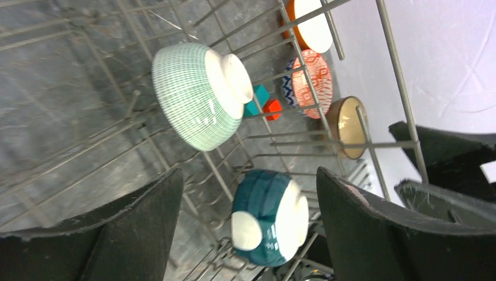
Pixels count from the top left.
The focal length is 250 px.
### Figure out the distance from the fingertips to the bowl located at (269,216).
Measured from the fingertips, the bowl located at (269,216) is 12.4 cm away.

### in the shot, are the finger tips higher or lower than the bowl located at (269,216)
In the shot, the finger tips appear higher than the bowl located at (269,216).

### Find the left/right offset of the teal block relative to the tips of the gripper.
I need to move sideways to line up with the teal block, and the move is 0.4 cm right.

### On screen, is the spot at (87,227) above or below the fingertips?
In the photo, the spot at (87,227) is below the fingertips.

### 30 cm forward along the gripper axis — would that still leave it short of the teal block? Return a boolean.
false

